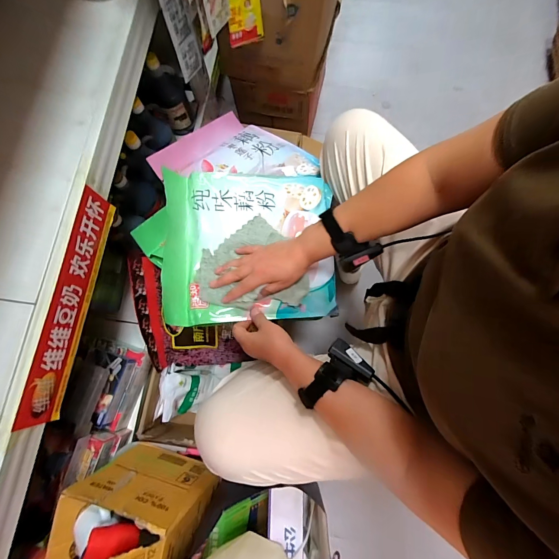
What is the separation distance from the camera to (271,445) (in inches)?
16.40

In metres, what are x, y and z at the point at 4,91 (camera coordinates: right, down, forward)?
(-0.448, -0.305, 0.512)

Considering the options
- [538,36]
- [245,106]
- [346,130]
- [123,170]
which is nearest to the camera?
[346,130]

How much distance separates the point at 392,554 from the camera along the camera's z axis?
101.3 cm

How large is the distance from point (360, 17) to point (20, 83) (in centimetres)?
113.7

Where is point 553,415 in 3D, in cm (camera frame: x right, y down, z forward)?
(16.4, 8.1, 18.9)

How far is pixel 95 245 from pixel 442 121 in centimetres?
118.2

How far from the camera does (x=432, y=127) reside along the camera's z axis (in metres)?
1.121

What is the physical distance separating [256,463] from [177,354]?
16.76 inches

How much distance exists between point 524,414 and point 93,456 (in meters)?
0.709

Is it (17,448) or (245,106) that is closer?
(17,448)

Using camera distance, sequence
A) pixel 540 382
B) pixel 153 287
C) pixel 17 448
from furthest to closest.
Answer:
1. pixel 153 287
2. pixel 17 448
3. pixel 540 382

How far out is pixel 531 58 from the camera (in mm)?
1075

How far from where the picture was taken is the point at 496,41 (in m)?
1.087

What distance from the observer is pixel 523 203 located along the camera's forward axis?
237 mm

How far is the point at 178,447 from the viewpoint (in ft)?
2.185

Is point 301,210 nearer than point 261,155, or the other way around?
point 301,210

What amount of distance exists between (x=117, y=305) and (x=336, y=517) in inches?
40.57

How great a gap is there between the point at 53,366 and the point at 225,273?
277 millimetres

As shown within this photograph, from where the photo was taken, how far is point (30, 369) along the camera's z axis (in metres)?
0.413

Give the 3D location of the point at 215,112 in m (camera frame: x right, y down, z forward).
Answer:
(-0.194, -0.507, 0.955)

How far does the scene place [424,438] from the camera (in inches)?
13.70

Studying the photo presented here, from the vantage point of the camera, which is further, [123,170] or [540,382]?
[123,170]
